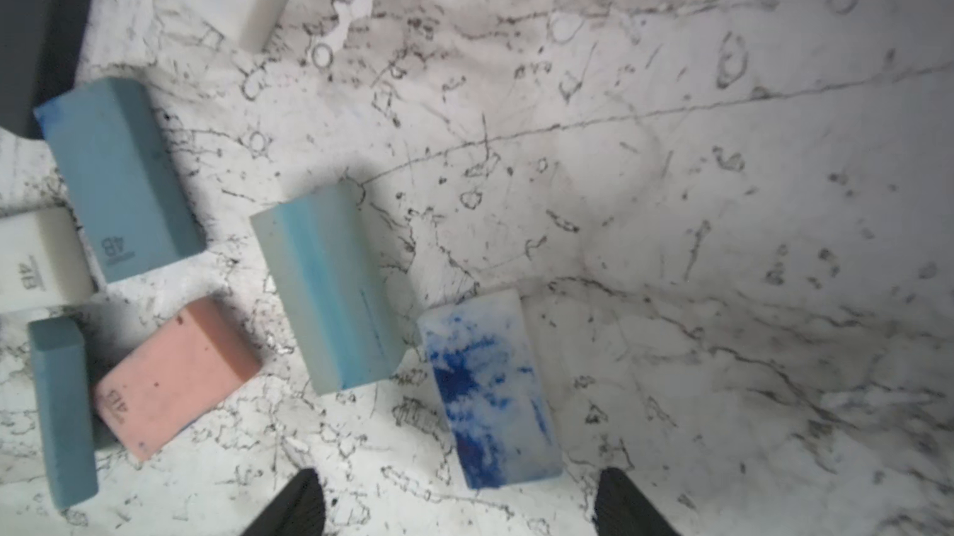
From the image, the width of the blue-stained white eraser at pixel [489, 388] is estimated at 2.5 centimetres.
The longest visible dimension of the blue-stained white eraser at pixel [489, 388] is 4.6 centimetres.
Taking depth into account, the pale blue eraser at pixel [329, 291] and the blue-stained white eraser at pixel [489, 388] are 4.4 centimetres apart.
